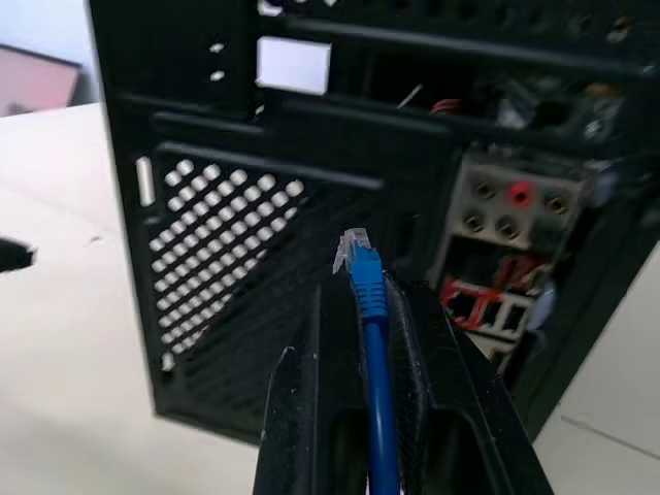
1. Give me the range from the camera to point (x=319, y=29).
About 12.2 cm.
2. Report the point-to-point distance between point (x=319, y=29) and the perforated vent at (x=221, y=248).
About 8.9 cm.
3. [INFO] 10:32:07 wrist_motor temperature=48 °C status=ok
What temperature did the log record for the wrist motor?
The log recorded a wrist motor temperature of 48 °C.
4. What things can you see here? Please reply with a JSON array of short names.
["blue ethernet cable", "black gripper fingers", "black computer case", "perforated vent", "audio jacks", "port panel", "white surface"]
5. I'd like the distance from the camera to the perforated vent at (x=221, y=248).
About 16.5 cm.
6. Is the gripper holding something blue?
Yes, a blue cable.
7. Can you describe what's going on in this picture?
A dark gripper holds a blue ethernet cable with a clear plug in front of the back of a black computer case on a white surface.
